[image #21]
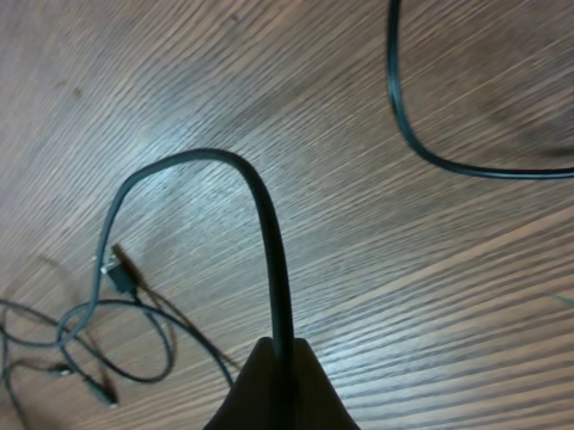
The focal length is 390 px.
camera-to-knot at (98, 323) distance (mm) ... 286
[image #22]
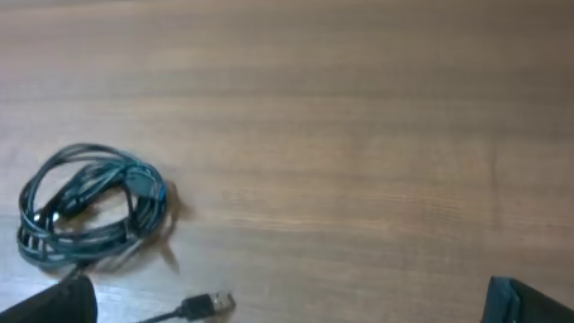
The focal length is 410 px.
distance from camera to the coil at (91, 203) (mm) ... 351
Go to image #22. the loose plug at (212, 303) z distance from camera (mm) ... 272
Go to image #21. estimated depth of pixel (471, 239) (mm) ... 159
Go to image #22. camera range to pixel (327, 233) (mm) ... 295
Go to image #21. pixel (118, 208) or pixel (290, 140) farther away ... pixel (118, 208)
